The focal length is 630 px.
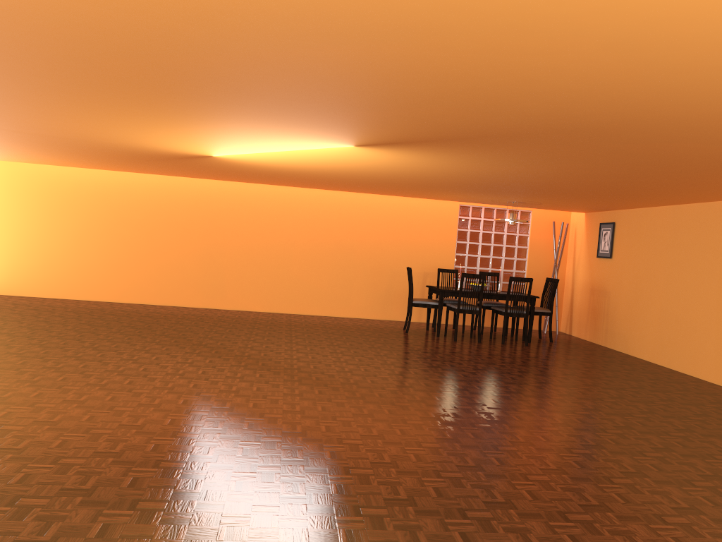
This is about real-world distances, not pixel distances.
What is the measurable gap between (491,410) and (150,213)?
5867mm

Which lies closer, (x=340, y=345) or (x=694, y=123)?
(x=694, y=123)

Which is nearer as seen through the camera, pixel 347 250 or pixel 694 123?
pixel 694 123

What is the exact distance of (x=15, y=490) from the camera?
2.37 m

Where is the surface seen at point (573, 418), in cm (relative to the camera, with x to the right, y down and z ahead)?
(140, 97, 413)

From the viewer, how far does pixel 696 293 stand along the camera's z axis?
619 centimetres

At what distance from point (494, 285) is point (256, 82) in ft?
20.3

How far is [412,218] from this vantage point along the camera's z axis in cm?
881

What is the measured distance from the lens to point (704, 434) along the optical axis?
398 cm

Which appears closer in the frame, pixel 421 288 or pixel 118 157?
pixel 118 157

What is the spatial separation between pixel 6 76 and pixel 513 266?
283 inches

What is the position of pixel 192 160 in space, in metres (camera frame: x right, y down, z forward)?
(-1.63, -1.07, 6.06)

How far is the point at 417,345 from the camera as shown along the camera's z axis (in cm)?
673

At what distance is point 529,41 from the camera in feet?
6.53

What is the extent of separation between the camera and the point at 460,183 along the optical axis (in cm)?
624

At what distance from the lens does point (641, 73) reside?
2229mm

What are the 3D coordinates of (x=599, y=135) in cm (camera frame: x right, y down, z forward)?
(129, -73, 337)

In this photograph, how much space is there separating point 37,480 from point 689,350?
591 centimetres

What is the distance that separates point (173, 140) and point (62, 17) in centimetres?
271

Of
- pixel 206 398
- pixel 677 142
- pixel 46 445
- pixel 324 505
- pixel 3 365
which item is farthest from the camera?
pixel 3 365

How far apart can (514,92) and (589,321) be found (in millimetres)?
6326

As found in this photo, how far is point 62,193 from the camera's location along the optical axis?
27.1ft

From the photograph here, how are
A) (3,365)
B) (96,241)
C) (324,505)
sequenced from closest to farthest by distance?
(324,505), (3,365), (96,241)
